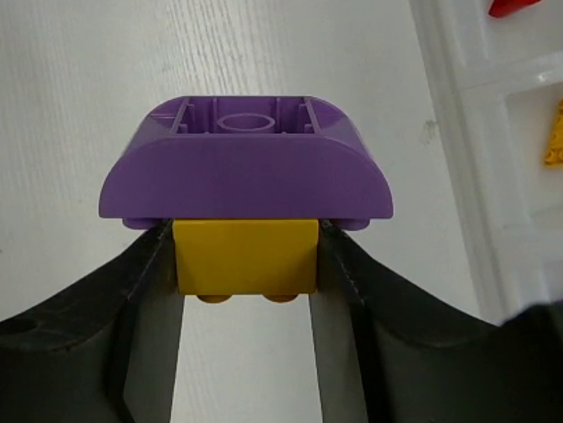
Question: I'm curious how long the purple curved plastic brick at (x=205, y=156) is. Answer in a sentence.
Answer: It's about 2.1 inches long.

